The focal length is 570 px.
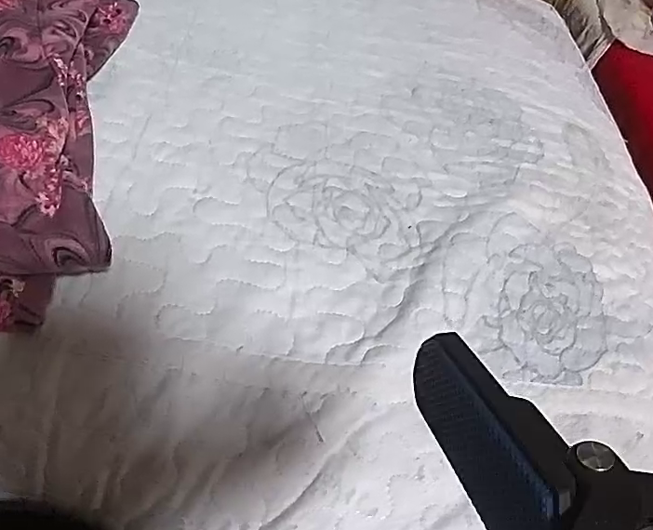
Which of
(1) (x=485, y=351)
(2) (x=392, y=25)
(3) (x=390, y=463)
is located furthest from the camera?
(2) (x=392, y=25)

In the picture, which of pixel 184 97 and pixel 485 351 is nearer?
pixel 485 351

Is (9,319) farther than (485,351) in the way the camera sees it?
No

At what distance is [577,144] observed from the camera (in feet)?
1.32

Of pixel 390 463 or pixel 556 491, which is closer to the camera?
pixel 556 491

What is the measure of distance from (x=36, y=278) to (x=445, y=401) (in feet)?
0.58

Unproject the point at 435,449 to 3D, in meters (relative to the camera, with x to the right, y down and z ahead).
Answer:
(0.051, 0.082, 0.243)

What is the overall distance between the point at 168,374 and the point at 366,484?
96 millimetres

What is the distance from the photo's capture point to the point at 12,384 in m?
0.21

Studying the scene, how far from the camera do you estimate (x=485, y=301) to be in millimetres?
287

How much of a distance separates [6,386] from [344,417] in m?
0.14

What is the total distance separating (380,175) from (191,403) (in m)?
0.17

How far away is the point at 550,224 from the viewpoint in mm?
335

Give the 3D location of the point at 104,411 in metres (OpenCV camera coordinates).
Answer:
(-0.087, 0.062, 0.216)

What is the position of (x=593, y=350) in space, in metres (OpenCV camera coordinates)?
(0.152, 0.051, 0.294)

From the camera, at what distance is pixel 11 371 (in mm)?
209

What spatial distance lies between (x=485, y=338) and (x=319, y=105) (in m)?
0.17

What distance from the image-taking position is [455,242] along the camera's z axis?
0.30 m

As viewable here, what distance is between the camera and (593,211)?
0.36 m

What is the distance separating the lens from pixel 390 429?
9.53 inches

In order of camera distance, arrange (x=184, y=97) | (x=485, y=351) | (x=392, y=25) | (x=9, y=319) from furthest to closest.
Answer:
1. (x=392, y=25)
2. (x=184, y=97)
3. (x=485, y=351)
4. (x=9, y=319)

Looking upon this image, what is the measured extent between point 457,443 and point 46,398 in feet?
0.58

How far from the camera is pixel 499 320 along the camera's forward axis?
0.29 meters
